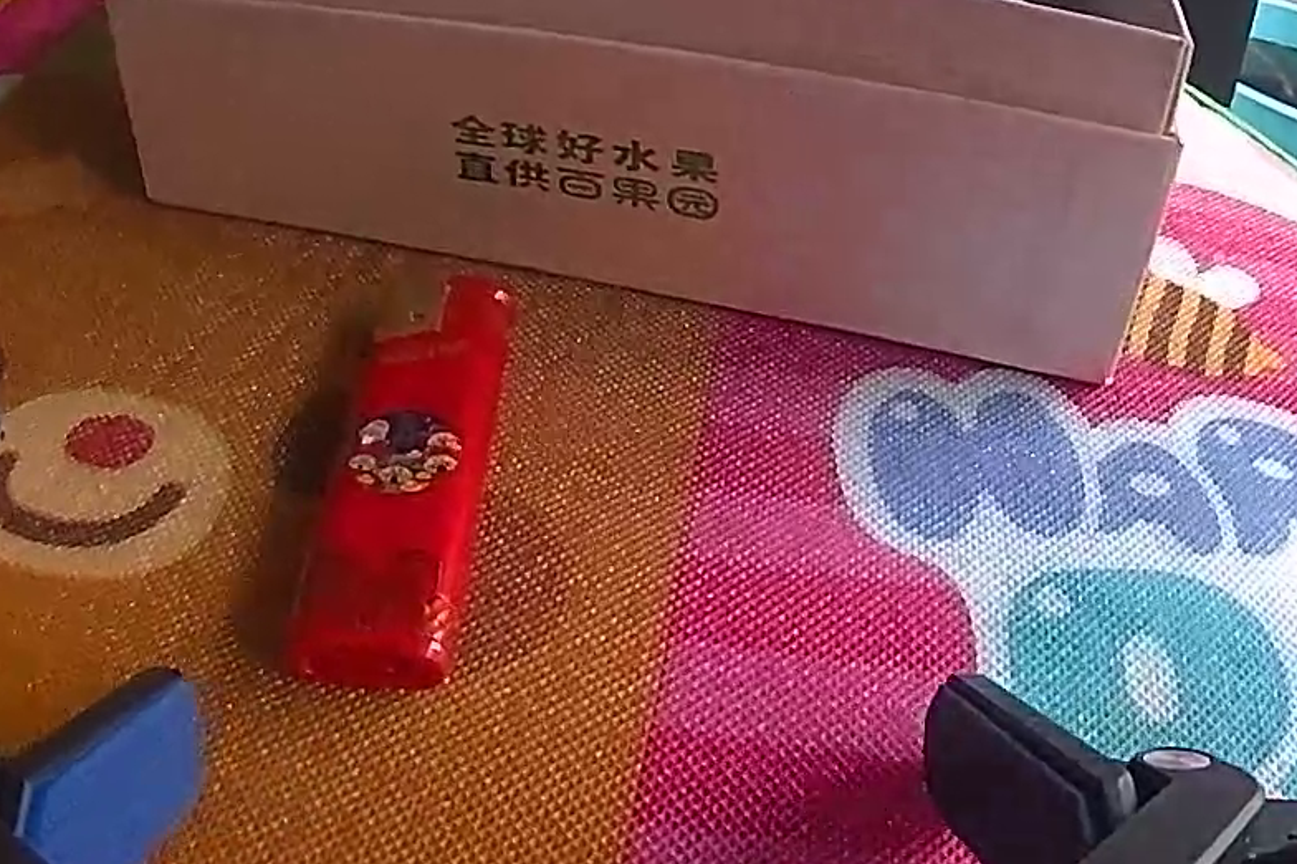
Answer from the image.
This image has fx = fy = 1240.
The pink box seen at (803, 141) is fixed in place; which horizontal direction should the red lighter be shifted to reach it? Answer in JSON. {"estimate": "right"}
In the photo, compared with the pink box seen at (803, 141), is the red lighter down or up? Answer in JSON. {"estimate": "down"}
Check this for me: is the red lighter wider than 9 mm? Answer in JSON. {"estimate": true}
